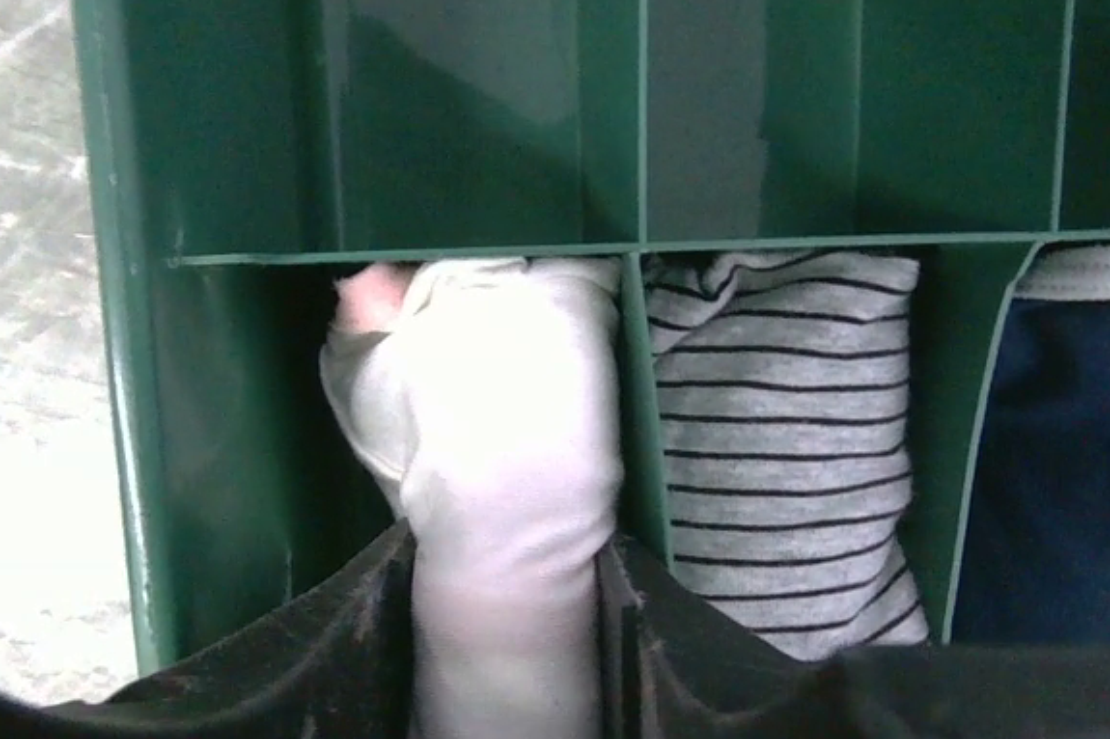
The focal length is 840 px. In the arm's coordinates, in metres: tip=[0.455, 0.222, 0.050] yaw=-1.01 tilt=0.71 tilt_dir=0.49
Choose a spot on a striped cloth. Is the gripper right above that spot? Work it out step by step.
Striped cloth: at (778, 328)
Spot straight below the gripper: (513, 537)
Gap right in the image: about 0.048 m
Gap up in the image: about 0.036 m
Image right, in the arm's axes = (cos(yaw), sin(yaw)) = (cos(-1.01), sin(-1.01)) = (0.532, -0.847)
Image up, in the arm's axes = (-sin(yaw), cos(yaw)) = (0.847, 0.532)
Move = gap right * image right + gap up * image up = 0.048 * (0.532, -0.847) + 0.036 * (0.847, 0.532) = (0.056, -0.022) m
Goal = tip + move = (0.455, 0.222) + (0.056, -0.022) = (0.511, 0.200) m
Distance to move = sqrt(0.056^2 + (-0.022)^2) = 0.060 m
Lined up (within 0.02 m)? 0.060 >= 0.02, so no
